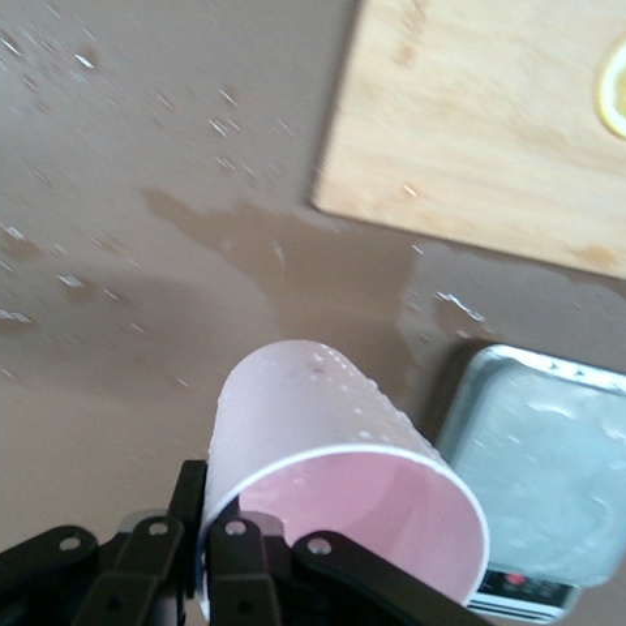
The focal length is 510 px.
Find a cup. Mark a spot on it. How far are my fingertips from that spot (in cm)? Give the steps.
Where the fingertips would meet: at (209, 509), depth ≈ 16.4 cm
Cup: at (313, 450), depth ≈ 12.1 cm
Forward = object depth − fingertip depth = 12.1 − 16.4 = -4.3 cm
Right of the fingertips ≈ 2.8 cm
Down from the fingertips ≈ -3.1 cm
Straight-line distance = √(forward² + right² + down²) = √((-4.3)² + 2.8² + (-3.1)²) = 6.0 cm
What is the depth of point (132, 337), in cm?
32.9
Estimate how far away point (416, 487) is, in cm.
16.1
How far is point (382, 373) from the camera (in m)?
0.342
